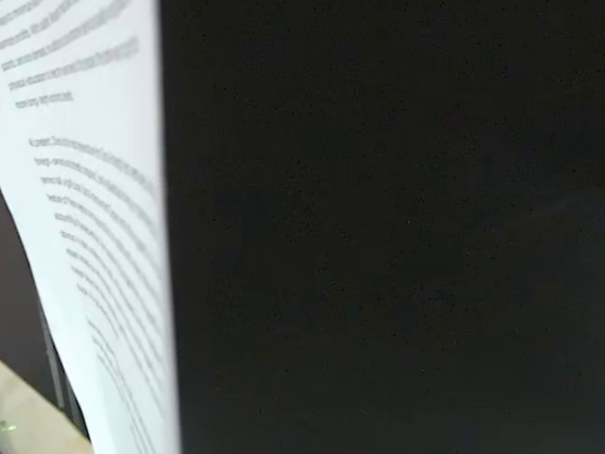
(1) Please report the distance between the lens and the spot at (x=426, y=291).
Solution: 150 mm
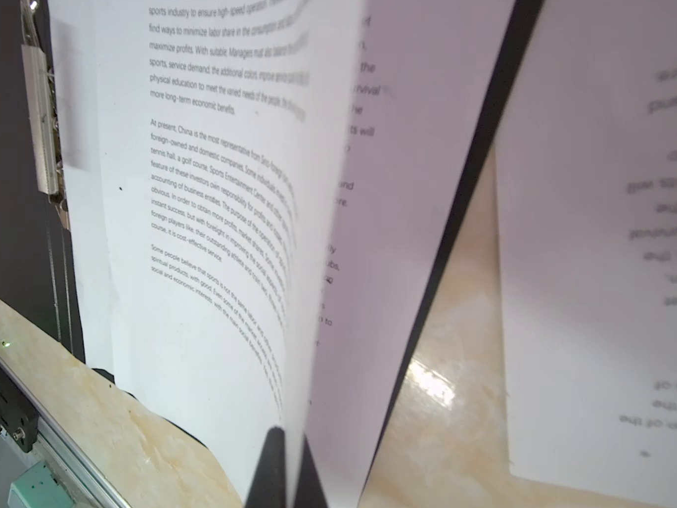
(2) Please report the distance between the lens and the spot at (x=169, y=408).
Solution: 212 mm
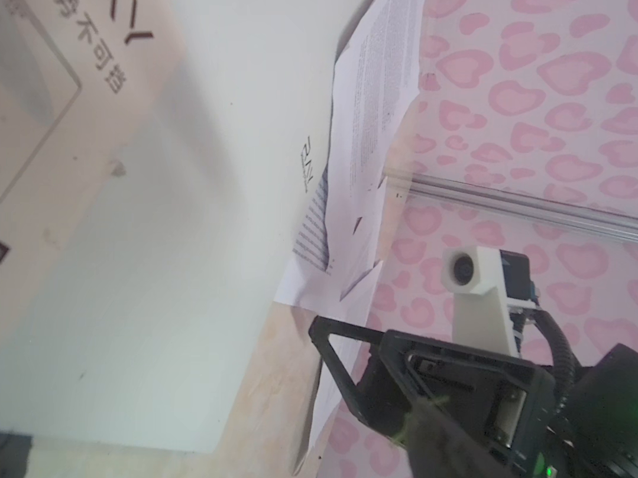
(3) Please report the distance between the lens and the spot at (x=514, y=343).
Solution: 300 mm
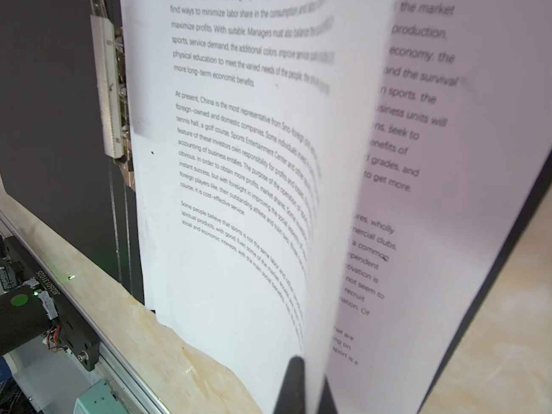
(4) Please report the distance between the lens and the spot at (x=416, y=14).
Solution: 94 mm
